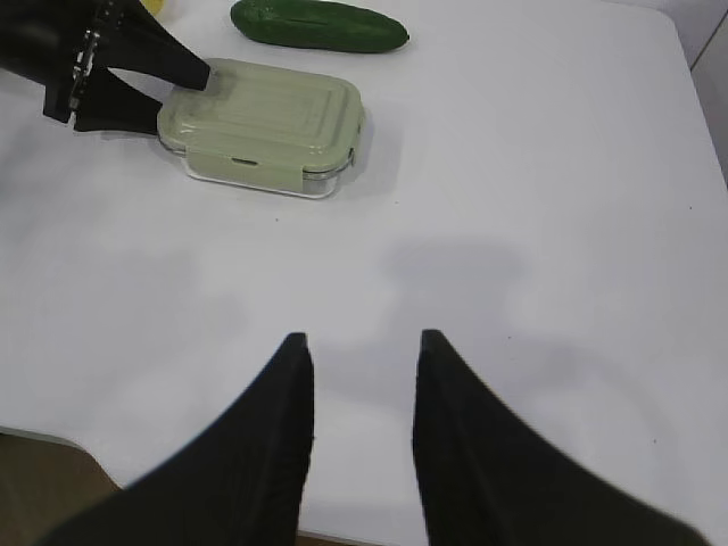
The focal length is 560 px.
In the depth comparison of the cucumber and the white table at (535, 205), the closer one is the white table.
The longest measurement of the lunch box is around 15.0cm.
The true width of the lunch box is 10.4cm.
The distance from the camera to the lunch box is 41.7cm.
